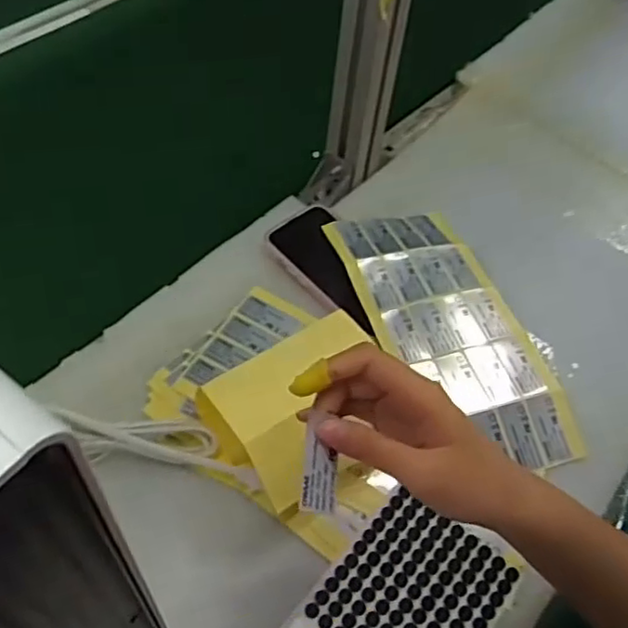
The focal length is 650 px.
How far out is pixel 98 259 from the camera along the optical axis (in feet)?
2.13

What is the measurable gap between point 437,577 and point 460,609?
0.03 meters

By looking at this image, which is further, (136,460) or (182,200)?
(182,200)

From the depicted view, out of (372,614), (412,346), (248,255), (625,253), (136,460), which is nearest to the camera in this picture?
(372,614)

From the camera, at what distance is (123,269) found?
650 mm

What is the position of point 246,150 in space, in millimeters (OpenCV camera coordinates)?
(-91, -217, 882)

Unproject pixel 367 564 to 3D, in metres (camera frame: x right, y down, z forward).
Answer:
(0.037, 0.175, 0.444)

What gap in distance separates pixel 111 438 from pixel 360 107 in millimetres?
363

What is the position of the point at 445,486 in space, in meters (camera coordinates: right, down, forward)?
(0.067, 0.089, 0.332)

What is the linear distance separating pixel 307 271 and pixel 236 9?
46.1 cm

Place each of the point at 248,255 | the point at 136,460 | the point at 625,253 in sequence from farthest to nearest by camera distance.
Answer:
the point at 625,253
the point at 248,255
the point at 136,460

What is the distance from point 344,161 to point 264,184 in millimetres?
253

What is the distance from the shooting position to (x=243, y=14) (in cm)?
86.2

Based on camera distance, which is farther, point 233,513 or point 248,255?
point 248,255

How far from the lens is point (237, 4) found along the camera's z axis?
86.4 cm

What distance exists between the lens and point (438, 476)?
33.2cm

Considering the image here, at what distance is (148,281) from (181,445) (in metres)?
0.22

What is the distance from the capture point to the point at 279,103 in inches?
33.77

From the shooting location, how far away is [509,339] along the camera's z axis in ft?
1.80

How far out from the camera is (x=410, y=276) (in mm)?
578

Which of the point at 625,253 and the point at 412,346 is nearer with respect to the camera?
the point at 412,346

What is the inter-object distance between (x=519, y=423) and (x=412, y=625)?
0.576 feet

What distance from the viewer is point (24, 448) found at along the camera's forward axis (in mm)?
118
